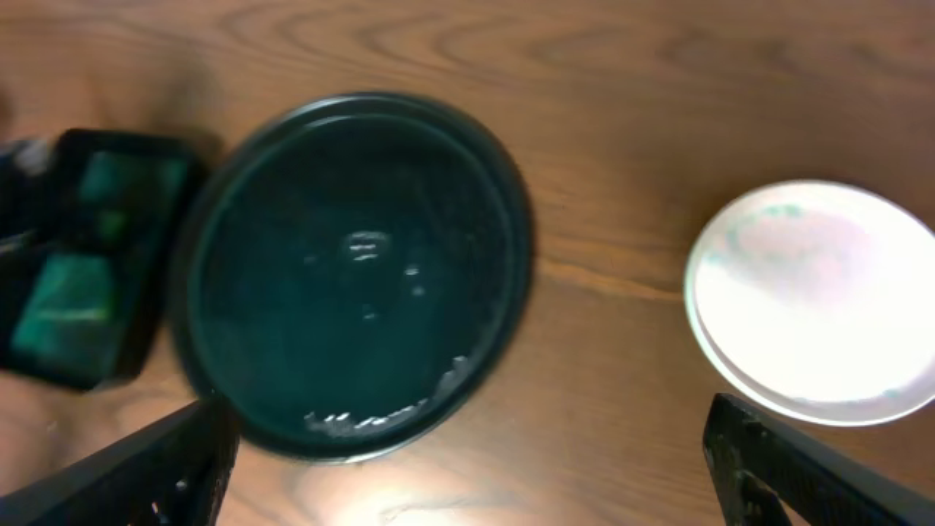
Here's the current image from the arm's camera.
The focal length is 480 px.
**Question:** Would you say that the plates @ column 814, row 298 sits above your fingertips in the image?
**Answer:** yes

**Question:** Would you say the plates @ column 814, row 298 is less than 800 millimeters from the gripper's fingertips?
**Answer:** yes

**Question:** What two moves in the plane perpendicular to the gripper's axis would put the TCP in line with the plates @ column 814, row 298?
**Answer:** 275 millimeters right; 109 millimeters down

